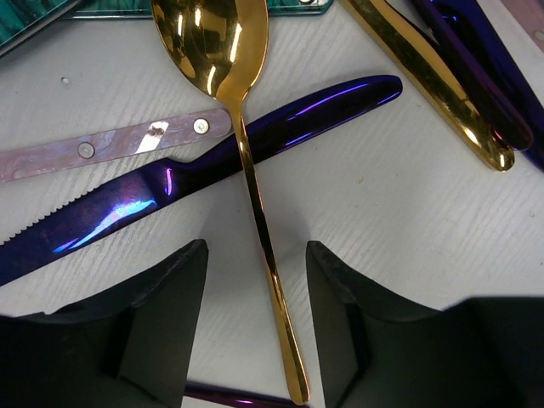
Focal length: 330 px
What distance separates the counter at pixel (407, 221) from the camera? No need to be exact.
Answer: about 16 cm
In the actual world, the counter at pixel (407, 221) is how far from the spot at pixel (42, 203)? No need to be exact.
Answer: about 16 cm
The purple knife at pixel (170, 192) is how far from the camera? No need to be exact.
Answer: about 14 cm
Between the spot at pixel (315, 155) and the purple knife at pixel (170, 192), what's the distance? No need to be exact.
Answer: about 6 cm
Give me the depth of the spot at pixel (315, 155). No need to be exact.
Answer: about 14 cm
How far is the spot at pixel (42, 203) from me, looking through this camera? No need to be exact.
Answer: about 14 cm
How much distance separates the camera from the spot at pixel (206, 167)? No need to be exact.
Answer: about 14 cm
